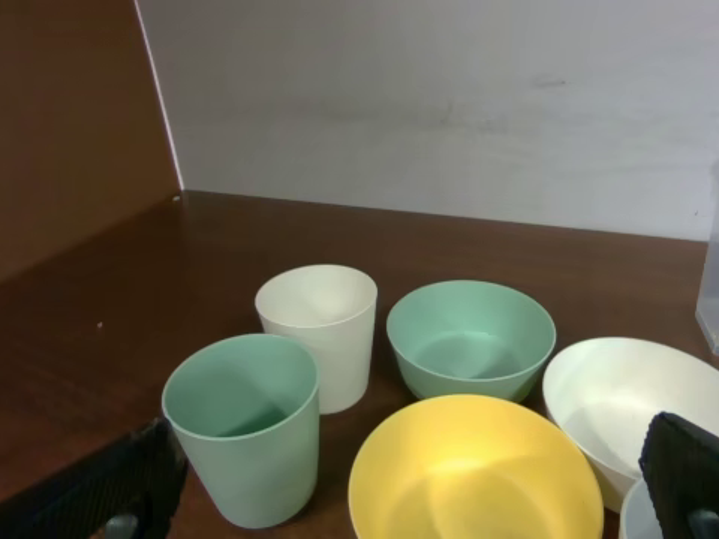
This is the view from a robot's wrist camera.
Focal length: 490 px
### Is the yellow bowl located at (471, 470) found on the right side of the jaws from the camera's view?
yes

### Sideways adjustment for the white bowl located at (617, 379), in mm?
For the white bowl located at (617, 379): 141 mm to the right.

### Should you shift left or right to be lined up with the teal bowl located at (471, 330)?
For the teal bowl located at (471, 330), it's right.

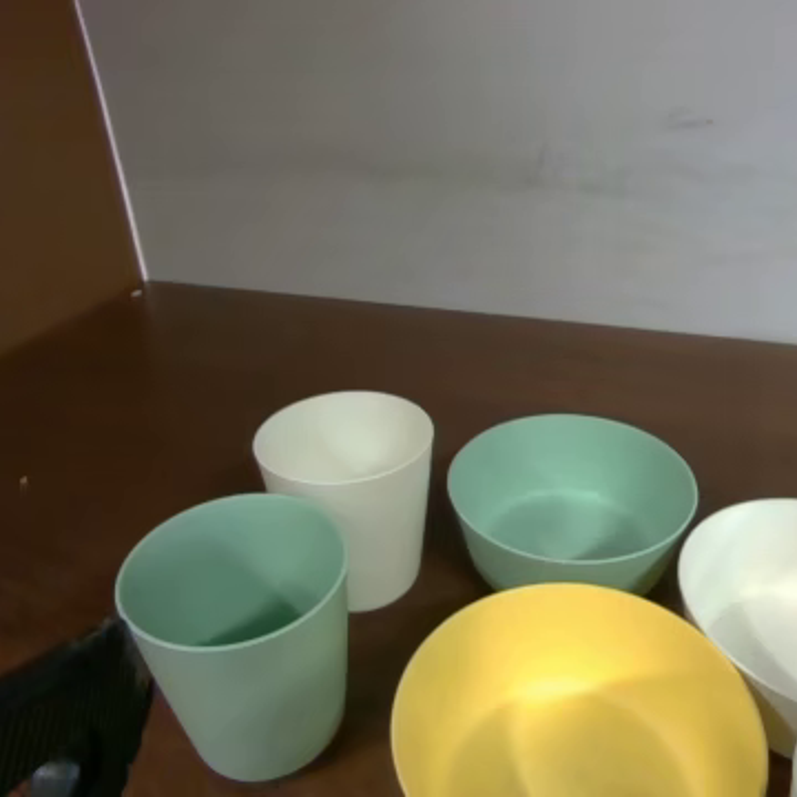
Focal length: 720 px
### Is the white bowl located at (789, 561) found on the right side of the jaws from the camera's view?
yes

### Sideways adjustment for the yellow bowl located at (572, 698), in mm?
For the yellow bowl located at (572, 698): 32 mm to the right.

### Should you shift left or right to be lined up with the teal bowl located at (572, 490)?
For the teal bowl located at (572, 490), it's right.

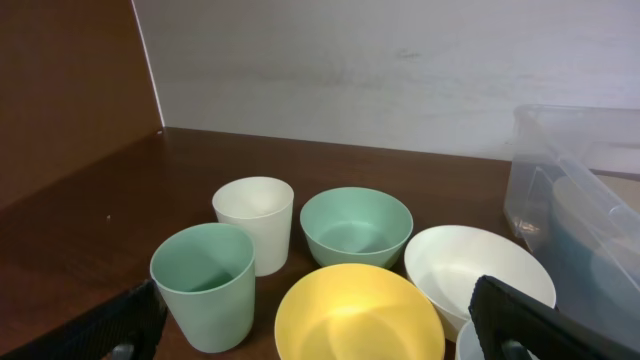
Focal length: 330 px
### Is the white bowl located at (454, 253) found on the right side of the jaws from the camera's view?
yes

### Sideways adjustment for the yellow bowl located at (354, 315), in mm?
For the yellow bowl located at (354, 315): 30 mm to the right.

### Should you shift left or right to be lined up with the teal bowl located at (356, 220)?
For the teal bowl located at (356, 220), it's right.

